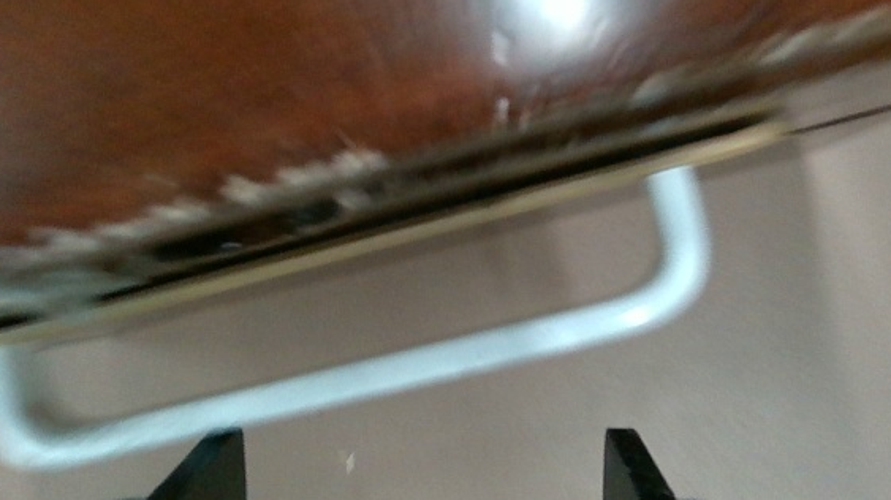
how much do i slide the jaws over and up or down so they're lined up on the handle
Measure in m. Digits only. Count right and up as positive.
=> [-0.076, 0.019]
